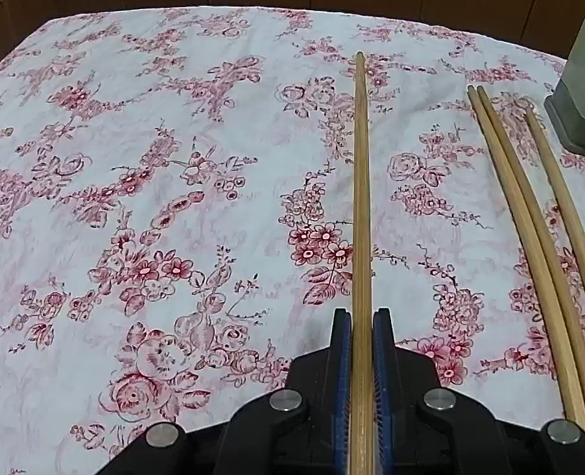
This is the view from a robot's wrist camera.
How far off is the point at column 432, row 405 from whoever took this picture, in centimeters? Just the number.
7.3
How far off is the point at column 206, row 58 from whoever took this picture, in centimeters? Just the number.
24.6
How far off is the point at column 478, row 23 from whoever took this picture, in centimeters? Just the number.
113.6
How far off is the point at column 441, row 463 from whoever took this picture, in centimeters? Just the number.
6.2
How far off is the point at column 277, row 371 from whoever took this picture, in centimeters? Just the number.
12.5
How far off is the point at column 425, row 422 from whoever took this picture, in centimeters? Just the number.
7.2
